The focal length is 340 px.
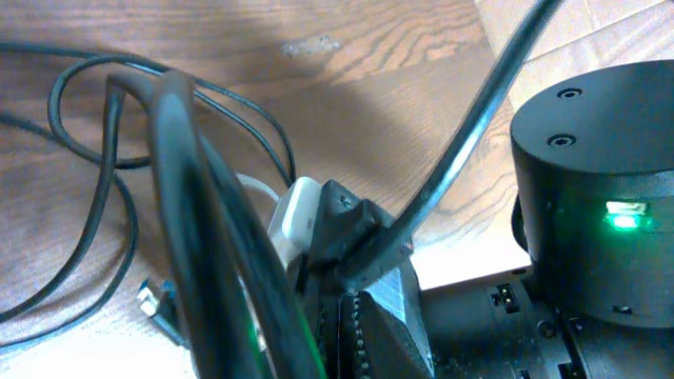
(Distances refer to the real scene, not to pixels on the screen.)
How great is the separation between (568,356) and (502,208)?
0.52 m

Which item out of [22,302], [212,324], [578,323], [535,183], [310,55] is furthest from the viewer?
[310,55]

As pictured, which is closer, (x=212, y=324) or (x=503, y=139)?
(x=212, y=324)

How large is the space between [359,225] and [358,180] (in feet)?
0.89

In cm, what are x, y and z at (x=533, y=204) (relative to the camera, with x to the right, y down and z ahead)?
(5.8, 0.4, 10.3)

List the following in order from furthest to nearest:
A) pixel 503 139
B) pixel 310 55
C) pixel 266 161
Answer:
1. pixel 503 139
2. pixel 310 55
3. pixel 266 161

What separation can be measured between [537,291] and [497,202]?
0.50m

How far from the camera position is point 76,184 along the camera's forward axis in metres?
0.21

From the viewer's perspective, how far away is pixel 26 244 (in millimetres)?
186

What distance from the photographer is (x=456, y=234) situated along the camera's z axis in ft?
1.58

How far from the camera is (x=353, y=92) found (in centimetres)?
39.4

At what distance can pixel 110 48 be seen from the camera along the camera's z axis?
9.17 inches

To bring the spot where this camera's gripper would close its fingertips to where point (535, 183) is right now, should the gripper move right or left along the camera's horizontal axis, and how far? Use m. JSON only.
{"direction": "right", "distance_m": 0.057}

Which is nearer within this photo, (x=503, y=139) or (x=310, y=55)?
(x=310, y=55)

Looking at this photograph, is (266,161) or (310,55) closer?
(266,161)

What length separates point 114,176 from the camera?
0.22 metres

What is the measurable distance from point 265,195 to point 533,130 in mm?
227

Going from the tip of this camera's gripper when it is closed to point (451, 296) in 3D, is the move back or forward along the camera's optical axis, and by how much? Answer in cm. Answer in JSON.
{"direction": "forward", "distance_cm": 4.9}

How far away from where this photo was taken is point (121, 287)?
0.694 feet

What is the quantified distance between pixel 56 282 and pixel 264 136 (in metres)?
0.18

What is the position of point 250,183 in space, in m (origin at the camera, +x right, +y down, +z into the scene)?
(-0.074, -0.005, 0.284)

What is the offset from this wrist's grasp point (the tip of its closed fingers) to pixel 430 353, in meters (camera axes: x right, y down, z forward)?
(0.036, 0.030, 0.037)

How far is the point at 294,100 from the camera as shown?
0.33 metres

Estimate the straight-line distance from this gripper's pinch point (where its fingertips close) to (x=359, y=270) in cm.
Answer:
1.3

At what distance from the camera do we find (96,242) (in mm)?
207

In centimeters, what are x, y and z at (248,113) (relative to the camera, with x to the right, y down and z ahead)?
(-7.9, -6.7, 29.6)

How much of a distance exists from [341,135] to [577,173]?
29.4cm
